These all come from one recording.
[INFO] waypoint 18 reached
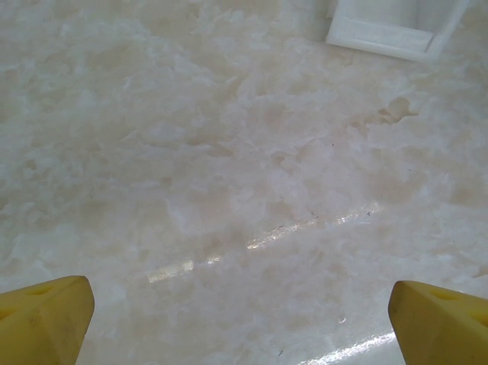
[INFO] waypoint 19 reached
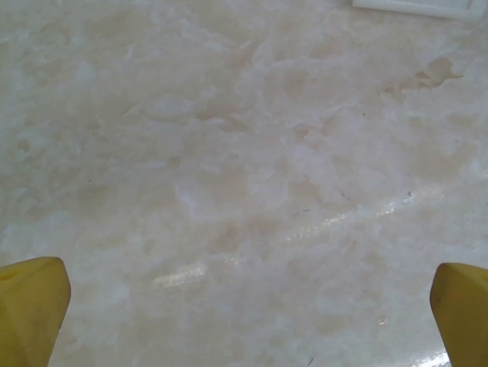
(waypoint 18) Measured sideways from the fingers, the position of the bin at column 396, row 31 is 161 mm to the right.
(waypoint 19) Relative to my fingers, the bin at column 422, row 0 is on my right.
